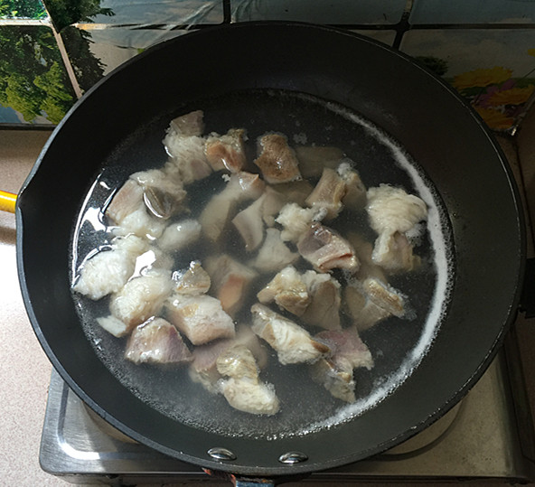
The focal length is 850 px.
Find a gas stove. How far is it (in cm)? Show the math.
Location: (419, 457)
Edges: (40, 454), (531, 432)
Size in pixels = √((531 − 40)² + (454 − 432)²) = 491 px
True size ≈ 31.6 cm
Distance from the camera = focal length × true size / size in pixels = 850 × 31.6 / 491 = 54.7 cm
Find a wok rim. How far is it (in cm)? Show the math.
Location: (305, 465)
Edges: (19, 277), (521, 270)
Size in pixels = √((521 − 19)² + (277 − 270)²) = 502 px
True size ≈ 28.6 cm
Distance from the camera = focal length × true size / size in pixels = 850 × 28.6 / 502 = 48.4 cm
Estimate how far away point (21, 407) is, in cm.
59.2
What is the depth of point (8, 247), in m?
0.644
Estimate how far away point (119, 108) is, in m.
0.602
